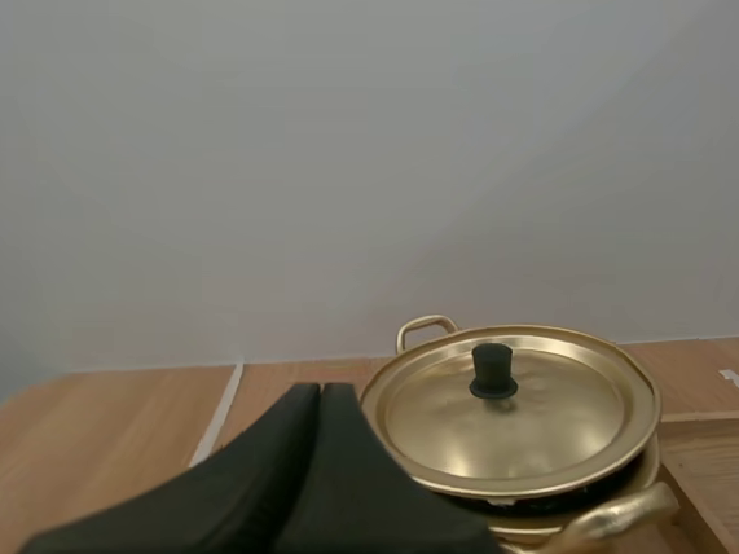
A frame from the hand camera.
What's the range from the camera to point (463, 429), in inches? 10.7 in
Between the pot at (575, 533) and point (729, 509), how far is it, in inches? 6.3 in
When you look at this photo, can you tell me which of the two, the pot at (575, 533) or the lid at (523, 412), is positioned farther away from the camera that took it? The lid
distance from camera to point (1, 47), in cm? 40.9 cm
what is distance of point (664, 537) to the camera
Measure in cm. 28.6 cm
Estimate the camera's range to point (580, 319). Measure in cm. 49.2 cm
